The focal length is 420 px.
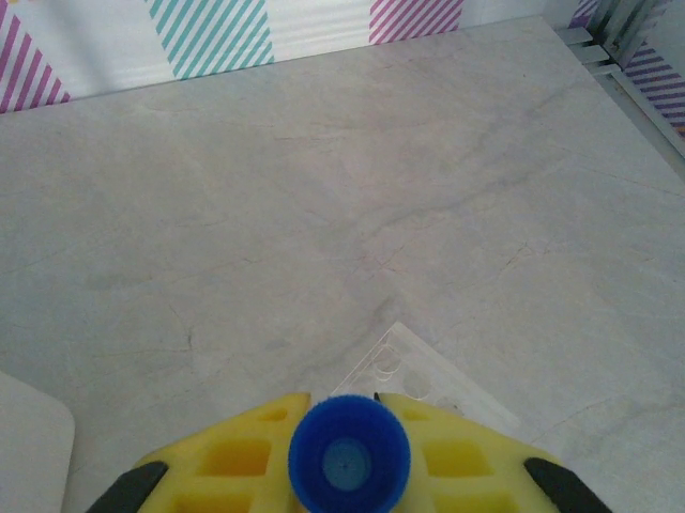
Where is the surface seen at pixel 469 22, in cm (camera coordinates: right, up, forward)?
(12.4, 22.1, 39.1)

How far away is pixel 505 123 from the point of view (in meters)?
0.335

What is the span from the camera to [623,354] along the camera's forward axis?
9.65 inches

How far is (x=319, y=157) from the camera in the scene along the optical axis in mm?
319

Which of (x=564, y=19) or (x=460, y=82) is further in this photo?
(x=564, y=19)

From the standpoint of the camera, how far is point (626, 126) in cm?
33.4

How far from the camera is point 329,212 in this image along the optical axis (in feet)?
0.966

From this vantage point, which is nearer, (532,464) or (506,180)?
(532,464)

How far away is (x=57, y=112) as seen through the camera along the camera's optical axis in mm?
343

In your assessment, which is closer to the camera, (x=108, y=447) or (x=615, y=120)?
(x=108, y=447)

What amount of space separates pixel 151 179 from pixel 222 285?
108mm

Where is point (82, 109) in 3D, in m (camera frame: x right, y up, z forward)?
(-0.210, 0.123, 0.344)

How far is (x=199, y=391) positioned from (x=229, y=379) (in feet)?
0.057

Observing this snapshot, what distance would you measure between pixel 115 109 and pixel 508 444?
1.249ft

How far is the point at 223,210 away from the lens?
11.64 inches

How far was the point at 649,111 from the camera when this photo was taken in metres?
0.368

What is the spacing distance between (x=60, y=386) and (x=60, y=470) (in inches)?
1.98
